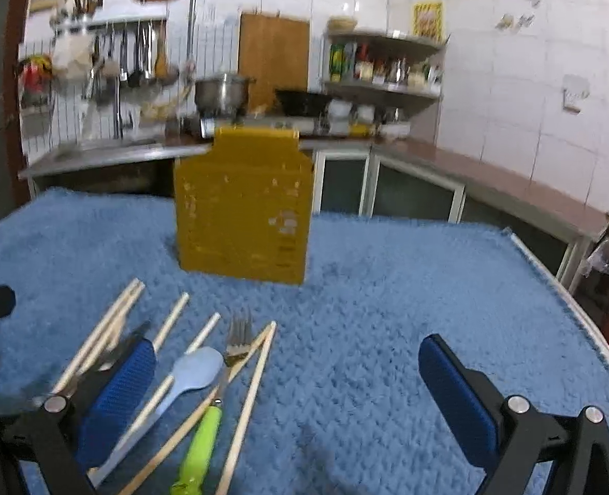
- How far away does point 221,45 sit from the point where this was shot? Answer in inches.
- 55.7 inches
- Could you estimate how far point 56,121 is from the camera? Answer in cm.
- 115.2 centimetres
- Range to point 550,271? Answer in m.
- 0.837 metres
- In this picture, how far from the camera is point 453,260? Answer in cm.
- 46.8 centimetres
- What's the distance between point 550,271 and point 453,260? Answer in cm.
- 70.2 centimetres
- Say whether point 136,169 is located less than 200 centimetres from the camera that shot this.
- yes
